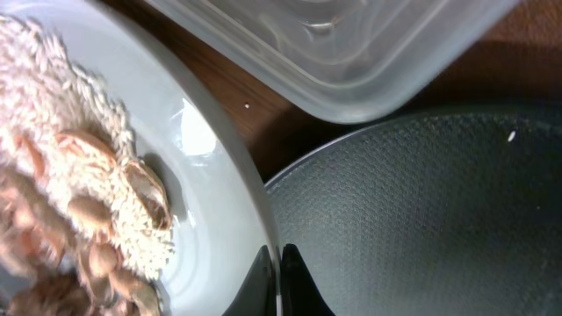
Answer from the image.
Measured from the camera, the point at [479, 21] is 0.148 meters away.
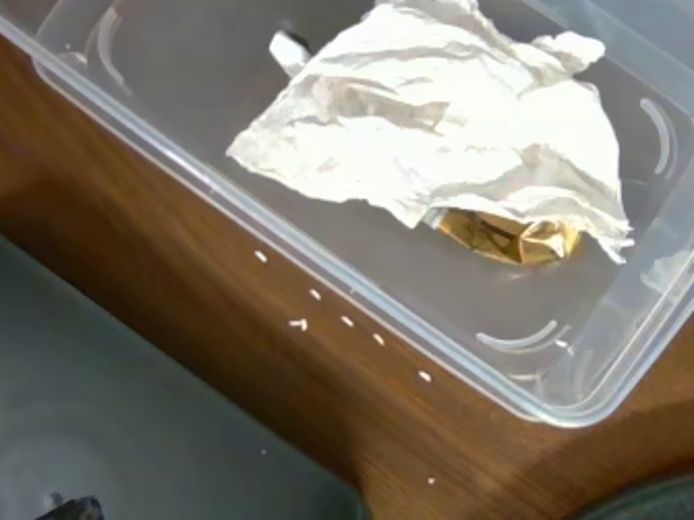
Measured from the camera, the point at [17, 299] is 0.352 meters away.
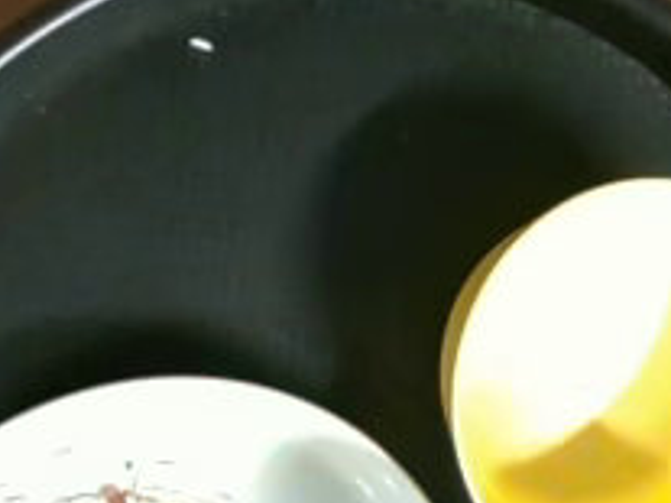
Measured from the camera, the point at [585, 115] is 0.346 meters away.
